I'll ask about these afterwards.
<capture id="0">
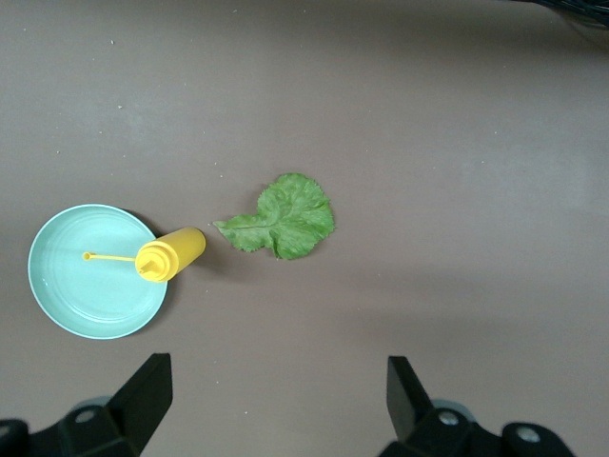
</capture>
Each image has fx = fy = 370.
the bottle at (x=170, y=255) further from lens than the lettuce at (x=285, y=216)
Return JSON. {"result": false}
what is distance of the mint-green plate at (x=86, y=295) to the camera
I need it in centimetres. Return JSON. {"result_cm": 54.9}
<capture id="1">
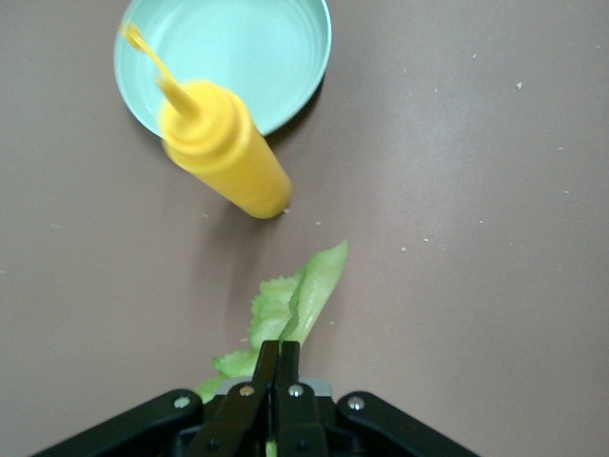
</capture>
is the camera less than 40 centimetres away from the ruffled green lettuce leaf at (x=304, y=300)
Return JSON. {"result": true}
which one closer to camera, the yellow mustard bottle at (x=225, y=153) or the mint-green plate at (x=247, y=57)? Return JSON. {"result": "yellow mustard bottle"}
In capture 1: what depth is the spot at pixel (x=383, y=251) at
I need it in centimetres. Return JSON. {"result_cm": 29.8}
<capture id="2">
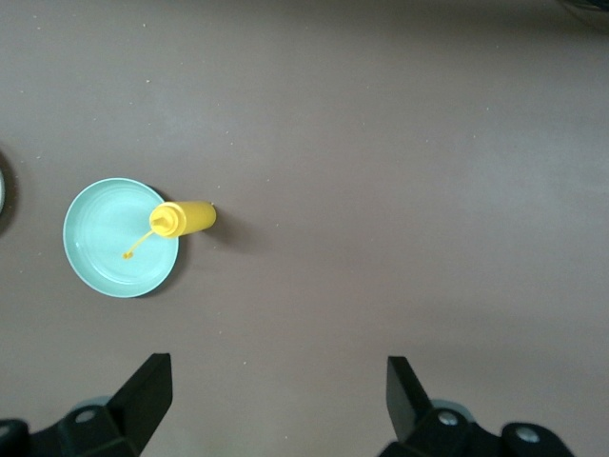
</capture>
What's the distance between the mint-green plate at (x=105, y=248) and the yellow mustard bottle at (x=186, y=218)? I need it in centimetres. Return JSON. {"result_cm": 21.6}
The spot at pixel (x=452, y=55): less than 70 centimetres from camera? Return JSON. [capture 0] {"result": true}
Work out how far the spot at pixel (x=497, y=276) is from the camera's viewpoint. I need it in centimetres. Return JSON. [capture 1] {"result_cm": 28.5}
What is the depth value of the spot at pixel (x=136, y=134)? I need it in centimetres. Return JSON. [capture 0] {"result_cm": 53.0}
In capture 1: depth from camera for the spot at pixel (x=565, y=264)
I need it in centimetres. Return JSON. {"result_cm": 28.1}
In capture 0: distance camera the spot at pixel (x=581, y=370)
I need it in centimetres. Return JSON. {"result_cm": 58.6}
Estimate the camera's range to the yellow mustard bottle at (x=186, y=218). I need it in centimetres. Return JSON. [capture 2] {"result_cm": 51.2}
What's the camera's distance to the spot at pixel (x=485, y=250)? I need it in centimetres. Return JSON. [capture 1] {"result_cm": 28.9}
